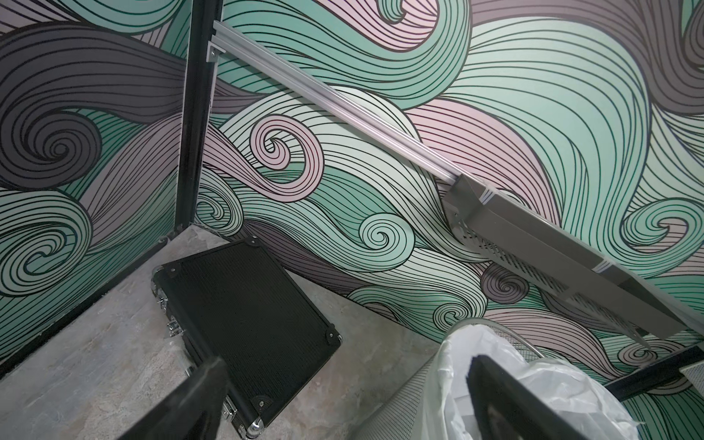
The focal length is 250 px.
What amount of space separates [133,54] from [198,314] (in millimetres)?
362

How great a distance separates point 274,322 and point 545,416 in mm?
432

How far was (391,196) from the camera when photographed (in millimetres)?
530

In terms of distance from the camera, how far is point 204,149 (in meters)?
0.54

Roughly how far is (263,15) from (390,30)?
0.698ft

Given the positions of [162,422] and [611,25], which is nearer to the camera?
[162,422]

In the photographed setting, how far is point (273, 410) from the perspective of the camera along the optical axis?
1.138 feet

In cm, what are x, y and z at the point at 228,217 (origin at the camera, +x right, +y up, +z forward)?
(-29.5, 1.7, 61.2)

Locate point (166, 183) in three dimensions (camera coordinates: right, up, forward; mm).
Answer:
(-385, 82, 523)

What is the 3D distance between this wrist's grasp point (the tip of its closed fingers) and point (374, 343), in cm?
53.7

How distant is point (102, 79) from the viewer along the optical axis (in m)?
0.31

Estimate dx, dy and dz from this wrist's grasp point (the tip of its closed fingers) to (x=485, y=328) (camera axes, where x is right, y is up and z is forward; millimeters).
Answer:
(189, -83, 242)

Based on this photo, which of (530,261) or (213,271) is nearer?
(530,261)

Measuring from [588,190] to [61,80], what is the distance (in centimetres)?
78.8

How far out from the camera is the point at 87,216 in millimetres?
372

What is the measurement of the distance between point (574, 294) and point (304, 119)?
1.744 ft

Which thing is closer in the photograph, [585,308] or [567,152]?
[585,308]

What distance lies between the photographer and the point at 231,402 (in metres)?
0.34

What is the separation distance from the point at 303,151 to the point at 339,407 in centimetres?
46.2

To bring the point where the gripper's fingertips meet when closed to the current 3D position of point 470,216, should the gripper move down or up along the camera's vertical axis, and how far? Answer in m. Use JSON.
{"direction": "up", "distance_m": 0.062}

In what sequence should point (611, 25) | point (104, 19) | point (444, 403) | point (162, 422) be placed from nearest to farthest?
point (162, 422)
point (444, 403)
point (104, 19)
point (611, 25)

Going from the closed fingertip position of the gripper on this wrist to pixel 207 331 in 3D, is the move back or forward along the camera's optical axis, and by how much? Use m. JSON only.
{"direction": "forward", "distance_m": 0.286}

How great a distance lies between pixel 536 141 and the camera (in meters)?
0.43

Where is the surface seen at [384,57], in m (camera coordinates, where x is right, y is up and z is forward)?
(0.062, 0.260, 0.409)

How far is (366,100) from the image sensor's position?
0.45 metres

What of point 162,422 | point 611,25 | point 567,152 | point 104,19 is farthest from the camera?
point 567,152

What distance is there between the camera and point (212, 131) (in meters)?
0.52
